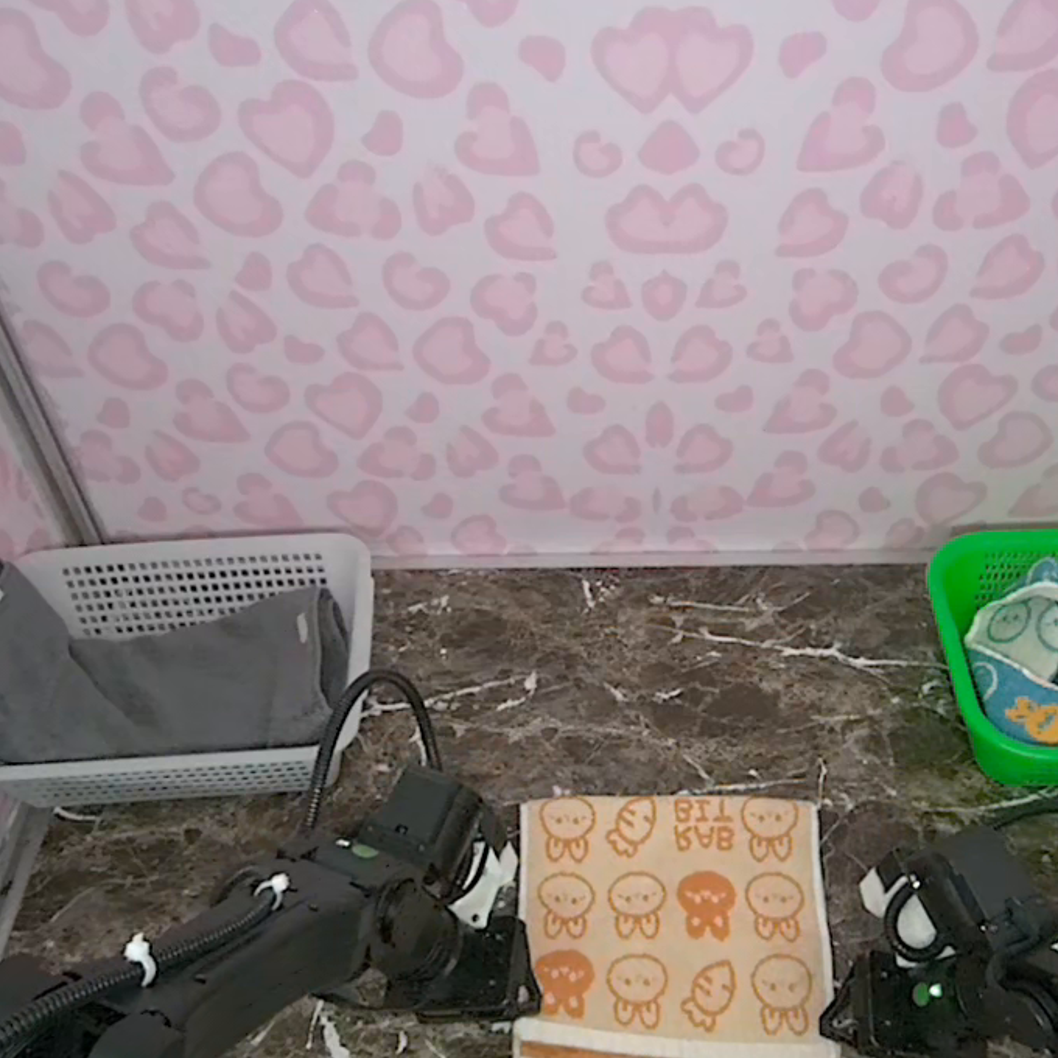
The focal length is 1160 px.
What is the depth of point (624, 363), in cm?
108.6
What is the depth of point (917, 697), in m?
1.119
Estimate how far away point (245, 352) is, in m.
1.077
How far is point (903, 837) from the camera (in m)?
1.019
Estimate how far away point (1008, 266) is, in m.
1.015
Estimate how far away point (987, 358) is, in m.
1.087
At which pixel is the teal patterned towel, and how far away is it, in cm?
(1041, 676), 106.2 cm
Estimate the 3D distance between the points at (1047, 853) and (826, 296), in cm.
52.5
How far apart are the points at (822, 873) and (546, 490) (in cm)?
48.2
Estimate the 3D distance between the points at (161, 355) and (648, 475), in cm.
47.6
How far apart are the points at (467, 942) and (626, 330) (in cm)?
57.5
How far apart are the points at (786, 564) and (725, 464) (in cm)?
13.3
